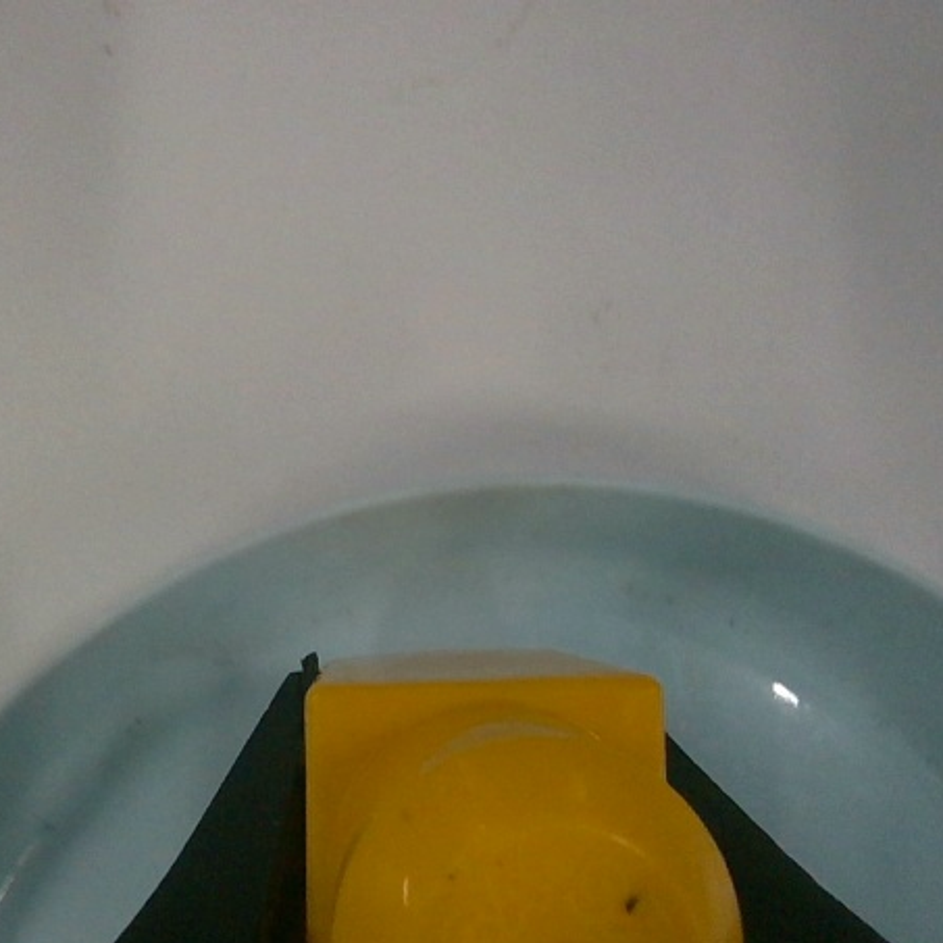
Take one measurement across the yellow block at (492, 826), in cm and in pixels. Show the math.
Actual span ≈ 3.2 cm
Endpoints: (307, 826), (702, 826)
Apparent span = 702 - 307 = 395 px
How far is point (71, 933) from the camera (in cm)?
11.2
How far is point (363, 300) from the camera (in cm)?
13.7
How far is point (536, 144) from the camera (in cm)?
14.4
